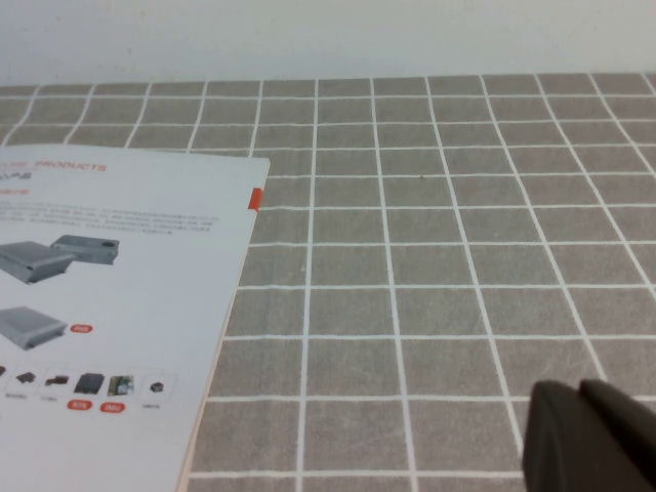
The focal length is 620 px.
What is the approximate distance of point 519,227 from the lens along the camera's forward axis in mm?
414

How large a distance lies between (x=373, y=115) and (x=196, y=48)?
172 mm

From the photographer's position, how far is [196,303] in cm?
35.6

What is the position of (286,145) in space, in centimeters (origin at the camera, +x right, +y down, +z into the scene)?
(-3.2, -9.2, 49.8)

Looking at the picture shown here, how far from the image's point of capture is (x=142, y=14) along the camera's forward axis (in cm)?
53.9

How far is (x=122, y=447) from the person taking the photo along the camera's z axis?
284mm

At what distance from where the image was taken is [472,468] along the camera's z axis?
0.279m

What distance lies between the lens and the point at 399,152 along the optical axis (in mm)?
488

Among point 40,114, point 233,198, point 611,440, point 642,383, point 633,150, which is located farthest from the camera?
point 40,114

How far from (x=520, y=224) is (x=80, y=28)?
407 mm

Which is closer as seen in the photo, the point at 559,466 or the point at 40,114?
the point at 559,466

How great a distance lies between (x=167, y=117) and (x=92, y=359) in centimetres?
26.9

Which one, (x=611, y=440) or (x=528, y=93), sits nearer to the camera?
(x=611, y=440)

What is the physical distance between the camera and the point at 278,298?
0.362 m

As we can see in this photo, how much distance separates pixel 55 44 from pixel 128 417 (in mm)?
395

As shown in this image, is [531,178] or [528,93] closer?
[531,178]

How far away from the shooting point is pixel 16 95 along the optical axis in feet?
1.832

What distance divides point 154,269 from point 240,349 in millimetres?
86

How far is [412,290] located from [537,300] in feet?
0.234

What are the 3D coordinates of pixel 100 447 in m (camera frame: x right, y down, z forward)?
(-0.102, 0.085, 0.284)

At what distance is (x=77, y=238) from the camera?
0.401 metres

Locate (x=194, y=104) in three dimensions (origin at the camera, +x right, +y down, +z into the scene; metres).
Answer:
(-0.116, -0.137, 0.549)

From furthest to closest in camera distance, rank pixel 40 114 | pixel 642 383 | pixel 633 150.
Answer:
pixel 40 114, pixel 633 150, pixel 642 383
